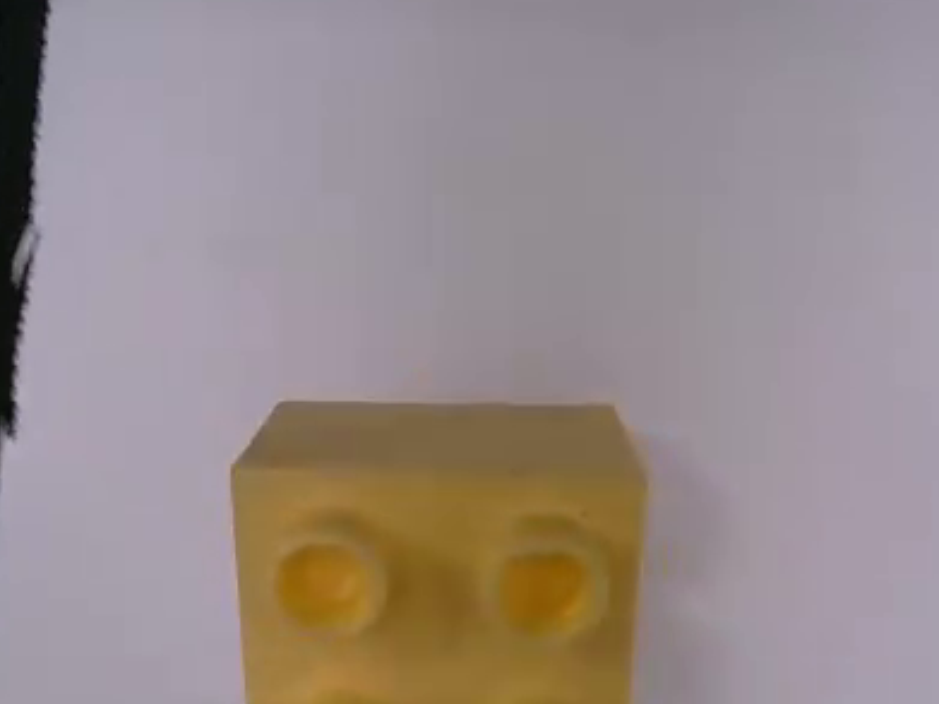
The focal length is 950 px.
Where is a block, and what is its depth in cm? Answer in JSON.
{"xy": [440, 556], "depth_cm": 7.2}
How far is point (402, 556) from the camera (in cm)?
7.2
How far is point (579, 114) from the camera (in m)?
0.276
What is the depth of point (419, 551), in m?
0.072
